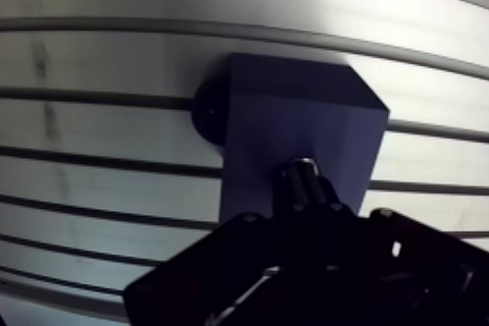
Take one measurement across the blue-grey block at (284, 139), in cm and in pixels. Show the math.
Real size ~ 7.3 cm
Opposite edges: (226, 137), (379, 144)
Size in pixels = sqrt((379 - 226)**2 + (144 - 137)**2) = 153 px
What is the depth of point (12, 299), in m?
0.34
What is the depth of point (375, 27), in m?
0.21
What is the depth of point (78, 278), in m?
0.33
